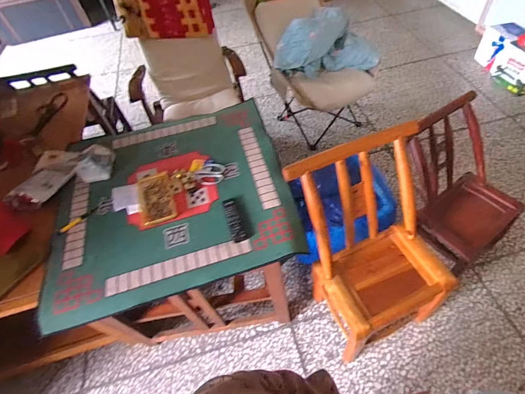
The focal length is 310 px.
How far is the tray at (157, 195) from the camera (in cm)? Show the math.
Edge pixels: (157, 173), (157, 223)
Actual span parallel to the image plane ~ 17.5 cm
Span in pixels = 223 - 173 = 50 px
Distance = focal length * actual span / span in pixels = 310 * 17.5 / 50 = 108.5 cm
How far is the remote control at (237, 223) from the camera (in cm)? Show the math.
Edge pixels: (230, 198), (243, 241)
Actual span parallel to the image plane ~ 14.4 cm
Span in pixels = sqrt((243 - 230)**2 + (241 - 198)**2) = 45 px
Distance = focal length * actual span / span in pixels = 310 * 14.4 / 45 = 99.2 cm
